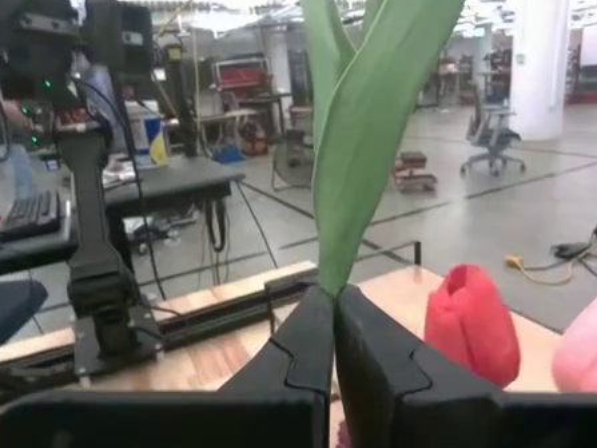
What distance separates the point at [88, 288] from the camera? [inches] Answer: 23.1 in from the camera.
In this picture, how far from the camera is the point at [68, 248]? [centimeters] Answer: Depth: 104.3 cm.
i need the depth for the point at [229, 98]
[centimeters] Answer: Somewhere near 521.6 cm.
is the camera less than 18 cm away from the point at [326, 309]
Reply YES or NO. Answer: YES
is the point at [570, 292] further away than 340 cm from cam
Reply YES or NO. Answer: NO
